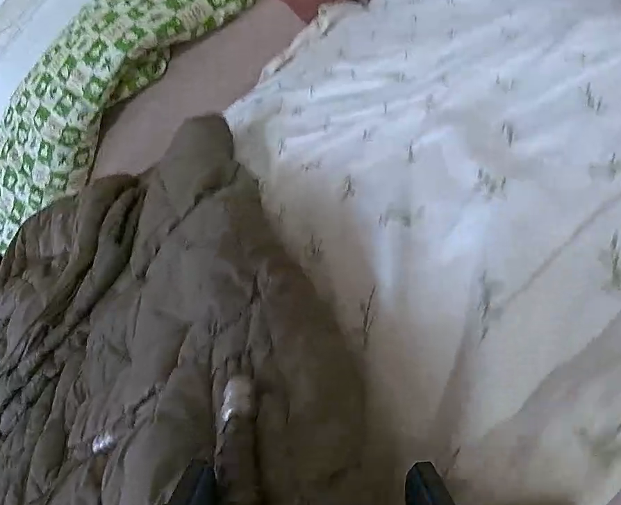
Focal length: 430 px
The estimated depth of the point at (235, 137) from the camera is 50.0 cm.
The depth at the point at (414, 135) is 24.5 cm.
The point at (432, 457) sits 11.3 cm from the camera.
distance from the point at (414, 135) to the point at (502, 484) is roughly 20.1 cm
The depth of the point at (436, 6) is 41.2 cm.
